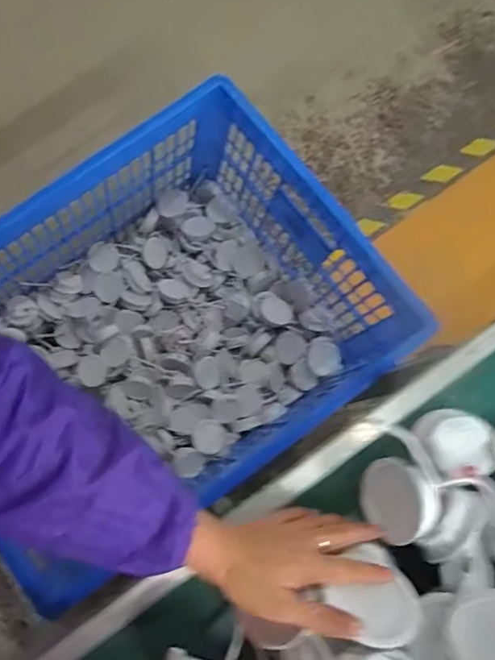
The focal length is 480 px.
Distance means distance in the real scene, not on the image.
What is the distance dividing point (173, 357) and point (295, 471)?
626mm

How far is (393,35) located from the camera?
1.574 m

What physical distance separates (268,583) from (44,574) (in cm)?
54.0

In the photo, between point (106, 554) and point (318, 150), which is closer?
point (106, 554)

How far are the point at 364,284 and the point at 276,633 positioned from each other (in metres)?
0.710

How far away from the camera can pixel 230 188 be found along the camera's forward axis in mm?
1186

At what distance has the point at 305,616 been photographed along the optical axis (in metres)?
0.349

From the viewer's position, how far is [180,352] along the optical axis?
1059mm

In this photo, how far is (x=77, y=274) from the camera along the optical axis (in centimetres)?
109.2

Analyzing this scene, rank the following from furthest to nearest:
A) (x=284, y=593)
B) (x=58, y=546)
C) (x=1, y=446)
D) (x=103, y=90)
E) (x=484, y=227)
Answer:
(x=484, y=227) > (x=103, y=90) > (x=284, y=593) > (x=58, y=546) > (x=1, y=446)

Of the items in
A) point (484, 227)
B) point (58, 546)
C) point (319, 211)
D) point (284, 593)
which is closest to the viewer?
point (58, 546)

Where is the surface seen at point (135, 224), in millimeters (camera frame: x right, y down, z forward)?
(-289, -253, 1169)

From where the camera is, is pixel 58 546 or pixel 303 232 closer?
pixel 58 546

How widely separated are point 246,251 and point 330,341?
283 mm

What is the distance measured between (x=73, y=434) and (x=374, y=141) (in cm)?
140.2

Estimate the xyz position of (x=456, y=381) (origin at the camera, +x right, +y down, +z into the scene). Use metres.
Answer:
(0.193, 0.056, 0.520)

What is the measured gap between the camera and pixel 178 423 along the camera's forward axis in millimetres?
1034

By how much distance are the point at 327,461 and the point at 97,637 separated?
0.273 meters

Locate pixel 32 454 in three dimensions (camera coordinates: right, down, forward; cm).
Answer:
(-13.5, 7.9, 27.1)

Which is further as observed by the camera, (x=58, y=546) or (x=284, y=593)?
(x=284, y=593)

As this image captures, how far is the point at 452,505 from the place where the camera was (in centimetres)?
42.8

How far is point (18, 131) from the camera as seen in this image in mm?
1295

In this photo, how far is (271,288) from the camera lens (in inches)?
46.66
